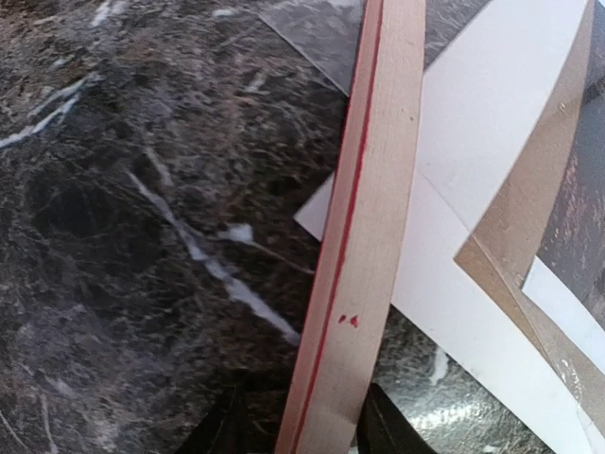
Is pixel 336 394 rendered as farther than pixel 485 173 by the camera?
No

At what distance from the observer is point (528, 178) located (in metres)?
0.11

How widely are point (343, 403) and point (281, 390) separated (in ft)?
0.09

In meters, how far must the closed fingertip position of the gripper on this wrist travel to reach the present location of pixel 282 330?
0.02

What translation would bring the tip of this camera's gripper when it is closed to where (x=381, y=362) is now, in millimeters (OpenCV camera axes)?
(28, -7, 12)

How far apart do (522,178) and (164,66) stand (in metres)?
0.15

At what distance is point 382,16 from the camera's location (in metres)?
0.10

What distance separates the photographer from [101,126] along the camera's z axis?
10.7cm

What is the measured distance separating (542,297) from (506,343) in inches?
1.05

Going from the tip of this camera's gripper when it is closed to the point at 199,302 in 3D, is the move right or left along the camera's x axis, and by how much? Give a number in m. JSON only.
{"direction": "left", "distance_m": 0.034}

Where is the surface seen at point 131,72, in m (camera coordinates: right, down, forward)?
(-0.066, -0.063, 0.110)

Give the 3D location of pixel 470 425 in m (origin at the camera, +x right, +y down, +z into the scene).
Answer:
(0.072, 0.081, 0.102)

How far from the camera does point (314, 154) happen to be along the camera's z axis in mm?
109

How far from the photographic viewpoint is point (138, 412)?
9.8 cm

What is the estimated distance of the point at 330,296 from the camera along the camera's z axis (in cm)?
9.0

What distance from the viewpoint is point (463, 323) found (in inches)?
4.15

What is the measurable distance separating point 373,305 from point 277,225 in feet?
0.13

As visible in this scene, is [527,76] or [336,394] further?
[527,76]

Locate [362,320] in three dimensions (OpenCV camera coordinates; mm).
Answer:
(19, 26, 88)

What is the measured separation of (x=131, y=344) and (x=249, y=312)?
0.04m

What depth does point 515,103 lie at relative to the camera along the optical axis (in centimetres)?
11.5

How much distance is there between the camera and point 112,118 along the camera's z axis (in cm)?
10.8

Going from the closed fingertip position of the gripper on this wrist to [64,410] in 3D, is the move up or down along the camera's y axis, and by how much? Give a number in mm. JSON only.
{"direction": "down", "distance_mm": 22}

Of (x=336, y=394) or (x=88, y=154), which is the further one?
(x=88, y=154)

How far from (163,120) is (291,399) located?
4.25 inches
